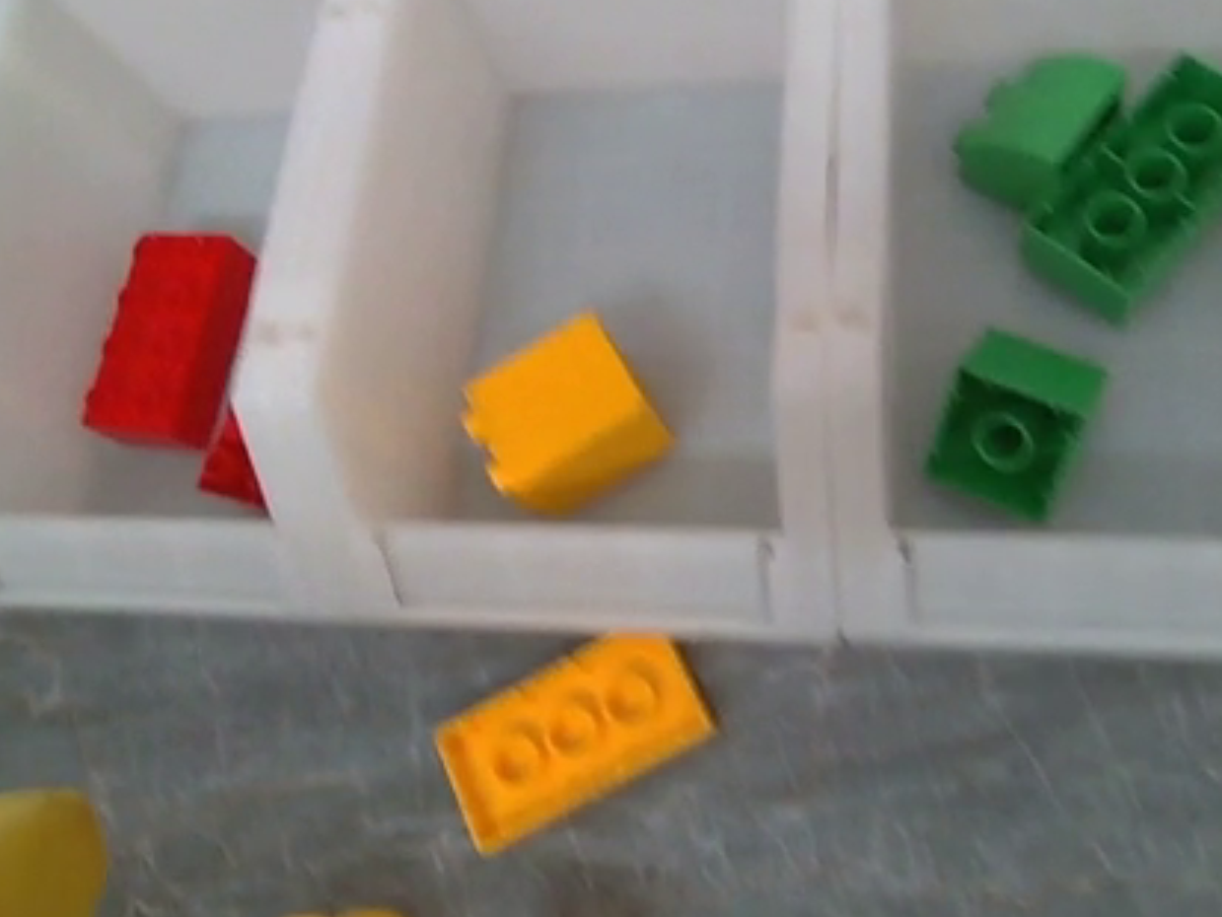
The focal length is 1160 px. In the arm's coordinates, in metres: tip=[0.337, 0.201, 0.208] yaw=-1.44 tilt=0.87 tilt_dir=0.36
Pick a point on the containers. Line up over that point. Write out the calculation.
Containers: at (824, 575)
Going straight down, the gripper lands at: (901, 871)
Error right in the picture: about -0.007 m
Error up in the picture: about 0.058 m
Picture right, in the arm's axes = (cos(yaw), sin(yaw)) = (cos(-1.44), sin(-1.44)) = (0.130, -0.991)
Picture up, in the arm's axes = (-sin(yaw), cos(yaw)) = (0.991, 0.130)
Move = error right * picture right + error up * picture up = -0.007 * (0.130, -0.991) + 0.058 * (0.991, 0.130) = (0.057, 0.014) m
Target = tip + move = (0.337, 0.201) + (0.057, 0.014) = (0.394, 0.215) m
Length of the move = sqrt(0.057^2 + 0.014^2) = 0.059 m
Lined up before moving (within 0.02 m)? 0.059 >= 0.02, so no
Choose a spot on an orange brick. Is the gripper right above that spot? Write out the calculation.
Orange brick: at (563, 412)
Going straight down, the gripper lands at: (901, 871)
Error right in the picture: about -0.072 m
Error up in the picture: about 0.105 m
Picture right, in the arm's axes = (cos(yaw), sin(yaw)) = (cos(-1.44), sin(-1.44)) = (0.130, -0.991)
Picture up, in the arm's axes = (-sin(yaw), cos(yaw)) = (0.991, 0.130)
Move = error right * picture right + error up * picture up = -0.072 * (0.130, -0.991) + 0.105 * (0.991, 0.130) = (0.095, 0.085) m
Target = tip + move = (0.337, 0.201) + (0.095, 0.085) = (0.432, 0.286) m
Length of the move = sqrt(0.095^2 + 0.085^2) = 0.127 m
Lined up (within 0.02 m)? 0.127 >= 0.02, so no
